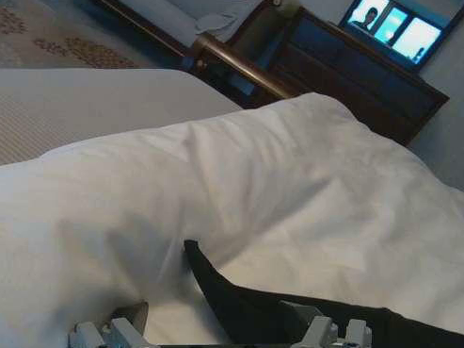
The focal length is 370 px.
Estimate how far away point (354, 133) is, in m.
1.06
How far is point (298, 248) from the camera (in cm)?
38.5
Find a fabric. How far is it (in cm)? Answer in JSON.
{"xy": [301, 203], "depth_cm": 44.8}
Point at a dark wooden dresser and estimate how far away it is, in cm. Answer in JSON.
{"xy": [318, 58], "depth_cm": 257.5}
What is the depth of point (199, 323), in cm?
23.2
